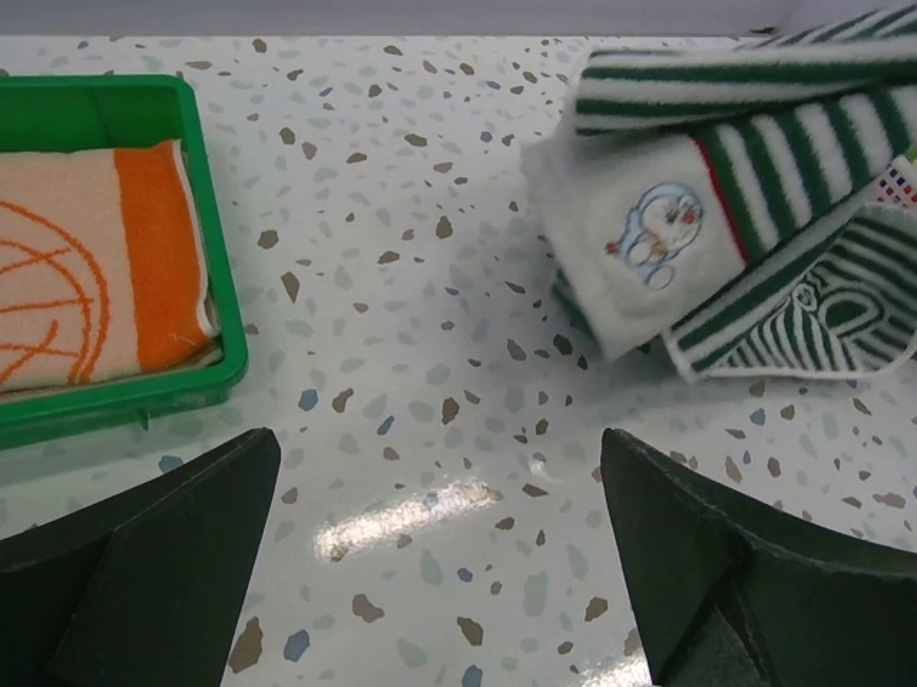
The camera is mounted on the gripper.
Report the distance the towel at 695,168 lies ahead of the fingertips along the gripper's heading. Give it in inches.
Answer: 7.8 in.
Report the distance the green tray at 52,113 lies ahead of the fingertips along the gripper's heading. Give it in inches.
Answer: 11.4 in.
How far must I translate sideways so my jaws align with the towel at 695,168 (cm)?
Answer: Right: 13.5 cm.
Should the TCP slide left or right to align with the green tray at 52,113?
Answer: Left.
